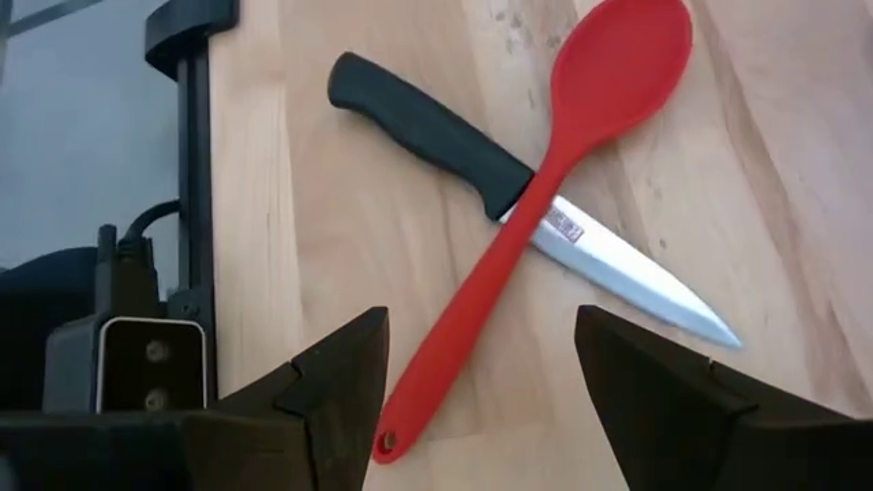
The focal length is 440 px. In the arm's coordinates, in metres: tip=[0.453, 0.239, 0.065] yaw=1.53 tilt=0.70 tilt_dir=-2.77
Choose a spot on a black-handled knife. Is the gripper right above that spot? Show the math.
Black-handled knife: at (505, 184)
Going straight down, the gripper lands at: (516, 336)
Error right in the picture ≈ 0.000 m
Error up in the picture ≈ 0.056 m
Picture right, in the arm's axes = (cos(yaw), sin(yaw)) = (cos(1.53), sin(1.53)) = (0.041, 0.999)
Picture up, in the arm's axes = (-sin(yaw), cos(yaw)) = (-0.999, 0.041)
Move = error right * picture right + error up * picture up = 0.000 * (0.041, 0.999) + 0.056 * (-0.999, 0.041) = (-0.056, 0.002) m
New position = tip + move = (0.453, 0.239) + (-0.056, 0.002) = (0.397, 0.241) m
Length of the move = sqrt((-0.056)^2 + 0.002^2) = 0.056 m
Lined up (within 0.02 m)? 0.056 >= 0.02, so no
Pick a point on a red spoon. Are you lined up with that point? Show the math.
Red spoon: at (546, 192)
Going straight down, the gripper lands at: (516, 336)
Error right in the picture ≈ 0.015 m
Error up in the picture ≈ 0.050 m
Picture right, in the arm's axes = (cos(yaw), sin(yaw)) = (cos(1.53), sin(1.53)) = (0.041, 0.999)
Picture up, in the arm's axes = (-sin(yaw), cos(yaw)) = (-0.999, 0.041)
Move = error right * picture right + error up * picture up = 0.015 * (0.041, 0.999) + 0.050 * (-0.999, 0.041) = (-0.049, 0.017) m
New position = tip + move = (0.453, 0.239) + (-0.049, 0.017) = (0.404, 0.256) m
Length of the move = sqrt((-0.049)^2 + 0.017^2) = 0.052 m
Lined up (within 0.02 m)? 0.052 >= 0.02, so no
